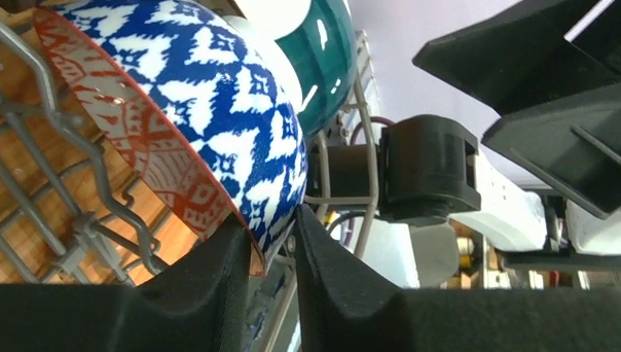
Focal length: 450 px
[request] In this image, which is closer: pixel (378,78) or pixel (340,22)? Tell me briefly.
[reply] It's pixel (340,22).
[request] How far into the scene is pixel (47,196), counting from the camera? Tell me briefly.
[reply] Roughly 18 cm.
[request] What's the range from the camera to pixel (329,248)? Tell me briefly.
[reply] Maybe 10 cm.
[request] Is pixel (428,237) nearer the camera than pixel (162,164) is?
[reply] no
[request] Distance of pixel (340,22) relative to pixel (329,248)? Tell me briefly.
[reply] Roughly 12 cm in a straight line.
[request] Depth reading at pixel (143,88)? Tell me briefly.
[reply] 10 cm from the camera.
